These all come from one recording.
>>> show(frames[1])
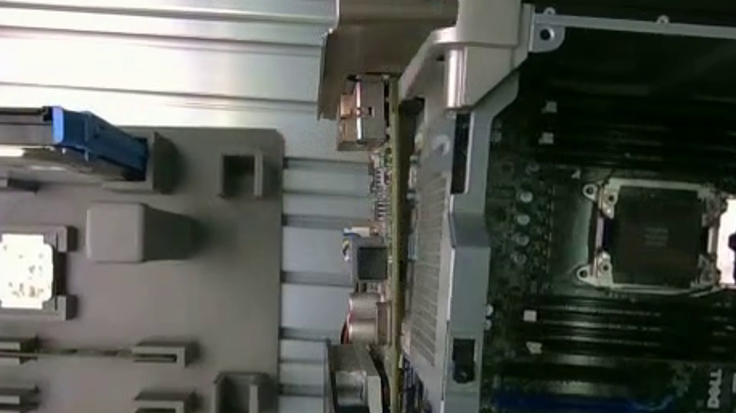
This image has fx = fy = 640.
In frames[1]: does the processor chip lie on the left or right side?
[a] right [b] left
[b]
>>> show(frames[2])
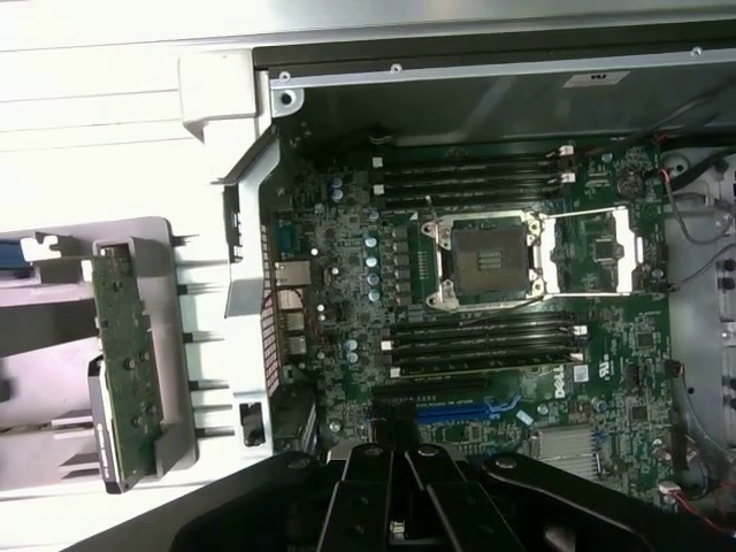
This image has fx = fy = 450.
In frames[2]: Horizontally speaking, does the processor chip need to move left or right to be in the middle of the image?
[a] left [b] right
[a]
